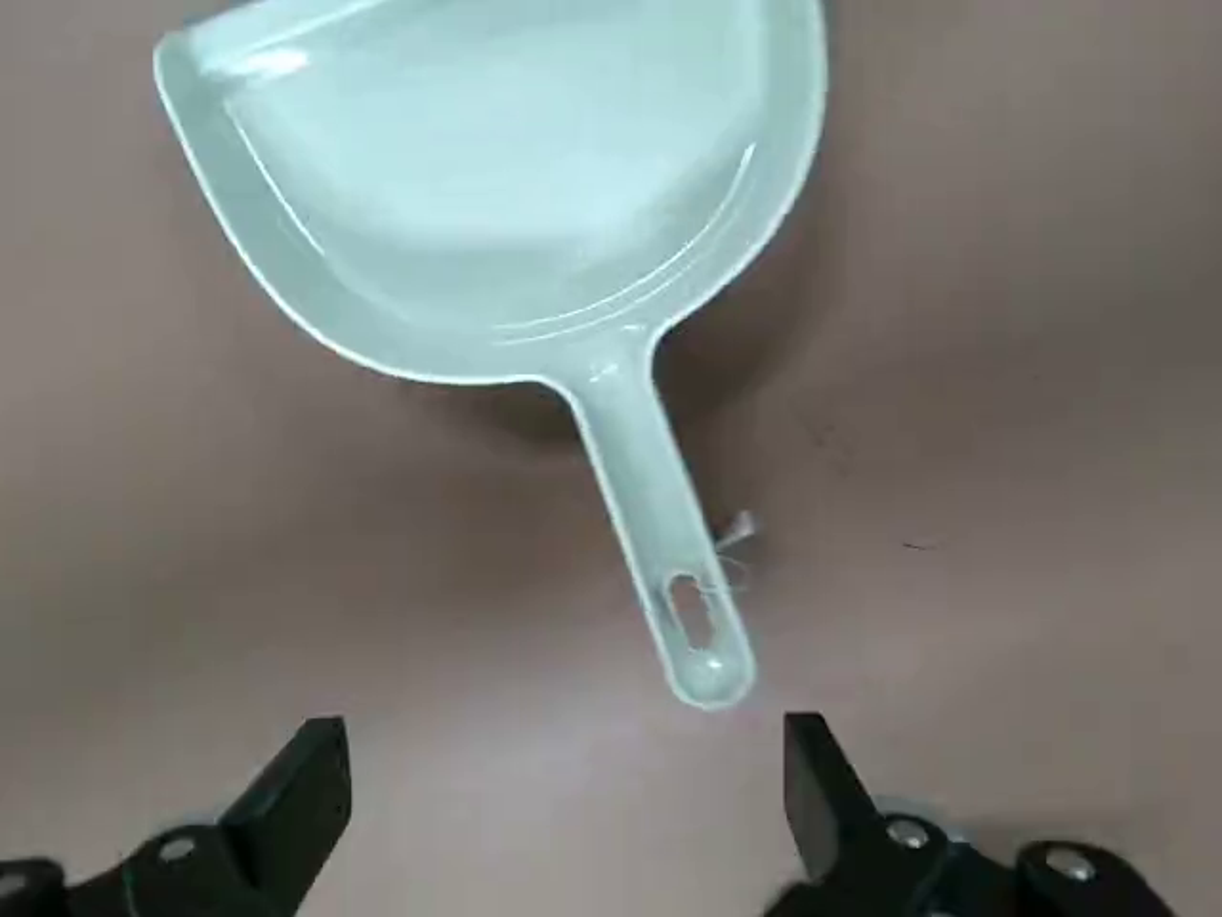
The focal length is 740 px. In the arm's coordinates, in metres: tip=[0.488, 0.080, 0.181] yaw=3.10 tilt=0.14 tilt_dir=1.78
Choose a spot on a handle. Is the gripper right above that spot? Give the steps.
Handle: pixel (613, 396)
Where the gripper would land: (581, 486)
Gap right in the picture ≈ 0.013 m
Gap up in the picture ≈ 0.051 m
Picture right, in the arm's axes = (cos(yaw), sin(yaw)) = (cos(3.10), sin(3.10)) = (-0.999, 0.042)
Picture up, in the arm's axes = (-sin(yaw), cos(yaw)) = (-0.042, -0.999)
Move = gap right · picture right + gap up · picture up = 0.013 · (-0.999, 0.042) + 0.051 · (-0.042, -0.999) = (-0.015, -0.050) m
Goal = tip + move = (0.488, 0.080) + (-0.015, -0.050) = (0.473, 0.030) m
Distance to move = √((-0.015)² + (-0.050)²) = 0.052 m
Lined up (within 0.02 m)? 0.052 ≥ 0.02, so no
